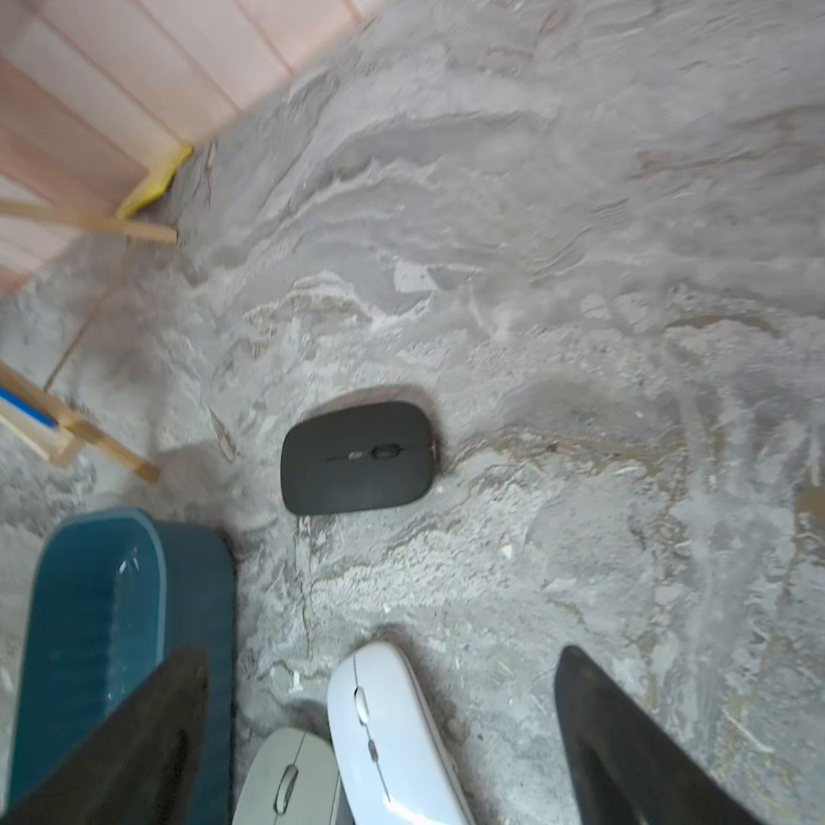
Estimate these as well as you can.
| TCP approach offset of the white mouse at pixel (390, 736) | 0.074 m. |
| viewer distance to the black mouse at pixel (357, 458) | 0.278 m. |
| the white mouse at pixel (390, 736) vertical misalignment, end effector frame | Down 0.151 m. |
| the black mouse at pixel (357, 458) left/right of gripper | Left. |
